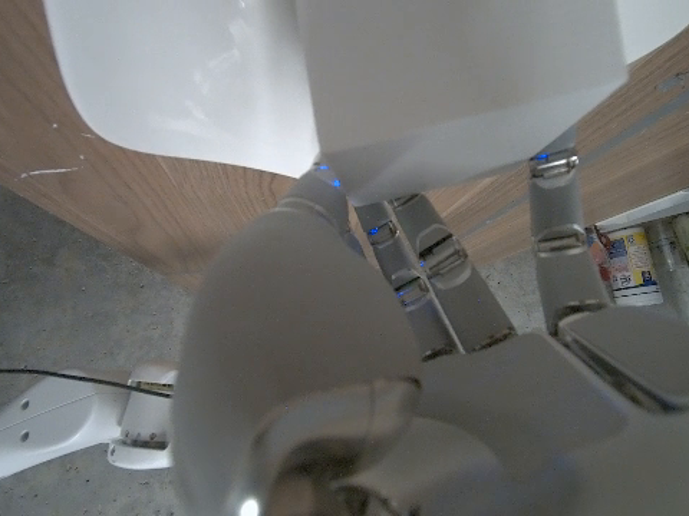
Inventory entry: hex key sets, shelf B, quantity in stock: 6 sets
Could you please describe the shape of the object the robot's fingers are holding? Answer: It is a block shape with flat faces and straight edges.
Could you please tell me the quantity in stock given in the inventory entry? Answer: 6 sets
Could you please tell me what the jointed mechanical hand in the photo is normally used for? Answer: It is normally used for grasping and handling objects.
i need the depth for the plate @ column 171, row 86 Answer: Around 0.142 m.
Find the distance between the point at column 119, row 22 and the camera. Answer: Around 0.115 m.
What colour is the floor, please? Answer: Grey
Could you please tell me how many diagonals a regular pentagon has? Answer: A regular pentagon has five diagonals.
